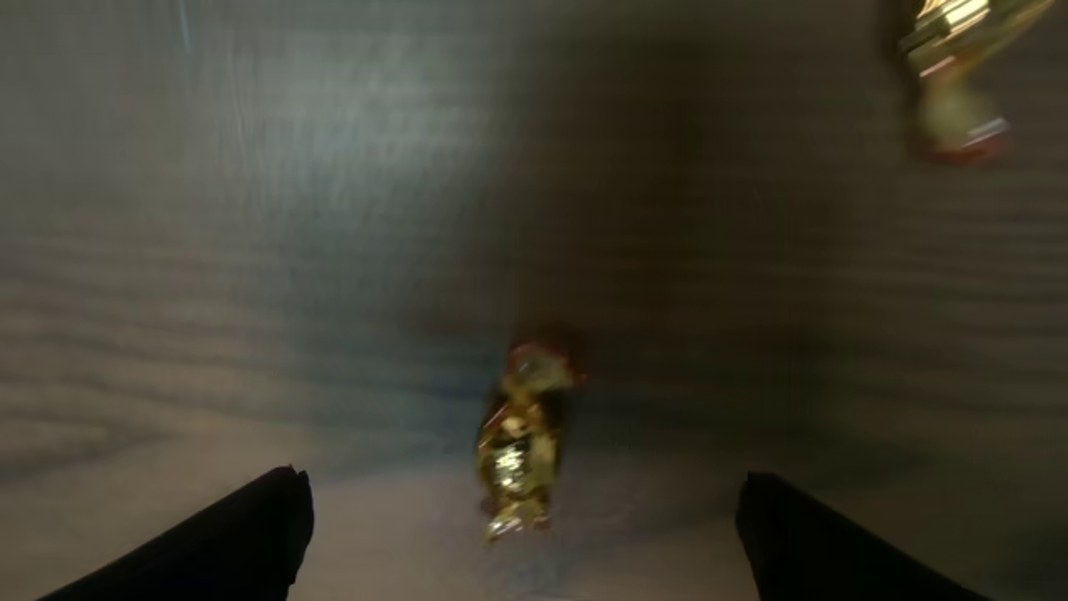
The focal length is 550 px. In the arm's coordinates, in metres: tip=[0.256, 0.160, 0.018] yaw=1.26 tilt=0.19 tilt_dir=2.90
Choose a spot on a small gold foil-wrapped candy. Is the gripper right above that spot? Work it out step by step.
Small gold foil-wrapped candy: pixel (521, 438)
Spot straight below the gripper: (535, 401)
Gap right in the picture ~ -0.004 m
Gap up in the picture ~ -0.008 m
Picture right, in the arm's axes = (cos(yaw), sin(yaw)) = (cos(1.26), sin(1.26)) = (0.306, 0.952)
Picture up, in the arm's axes = (-sin(yaw), cos(yaw)) = (-0.952, 0.306)
Move = gap right * picture right + gap up * picture up = -0.004 * (0.306, 0.952) + (-0.008) * (-0.952, 0.306) = (0.006, -0.006) m
Goal = tip + move = (0.256, 0.160) + (0.006, -0.006) = (0.262, 0.154) m
Distance to move = sqrt(0.006**2 + (-0.006)**2) = 0.008 m
Lined up (within 0.02 m)? 0.008 < 0.02, so yes
